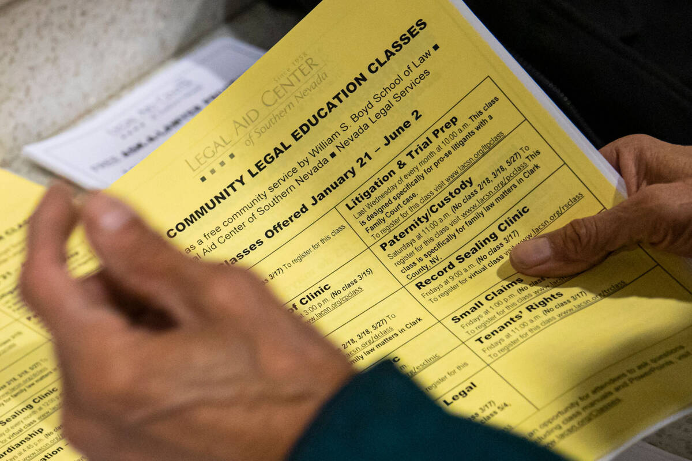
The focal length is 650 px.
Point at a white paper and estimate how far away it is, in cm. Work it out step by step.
Pixel: (145, 115)
Opposite edges: (55, 172), (255, 47)
Size in the image = √((255 − 55)² + (172 − 47)²) = 236 px
Actual size ≈ 17.5 cm
Distance from the camera = focal length × actual size / size in the image = 650 × 17.5 / 236 = 48.2 cm
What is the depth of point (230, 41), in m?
0.55
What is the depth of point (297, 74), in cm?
34.2
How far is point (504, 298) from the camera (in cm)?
34.9
